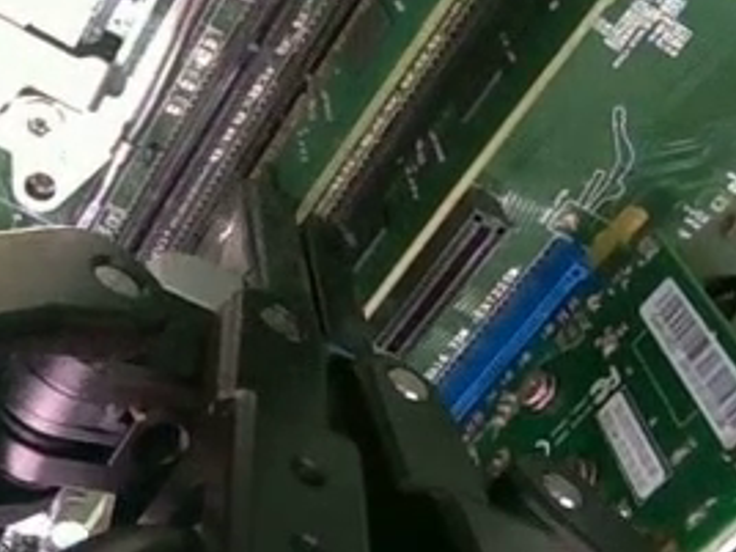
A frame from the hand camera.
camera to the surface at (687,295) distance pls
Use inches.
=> Its depth is about 6.6 inches.
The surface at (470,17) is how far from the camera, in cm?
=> Roughly 17.4 centimetres from the viewpoint.
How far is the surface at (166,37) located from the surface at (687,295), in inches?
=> Just about 3.5 inches.
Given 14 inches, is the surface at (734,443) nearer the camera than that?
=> Yes.
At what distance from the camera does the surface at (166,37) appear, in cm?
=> Around 17.1 centimetres.
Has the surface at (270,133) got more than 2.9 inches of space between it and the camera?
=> Yes.
